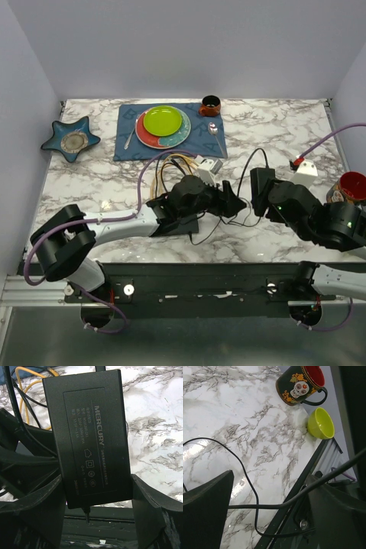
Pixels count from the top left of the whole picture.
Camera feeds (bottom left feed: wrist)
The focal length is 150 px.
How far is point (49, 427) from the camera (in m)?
0.432
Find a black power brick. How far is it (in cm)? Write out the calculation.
Location: (87, 434)
Edges: (81, 374), (98, 504)
Size in pixels = √((98 - 81)² + (504 - 374)²) = 131 px
True size ≈ 10.3 cm
Distance = focal length · true size / size in pixels = 150 · 10.3 / 131 = 11.8 cm
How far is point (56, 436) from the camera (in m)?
0.113
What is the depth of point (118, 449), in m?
0.121
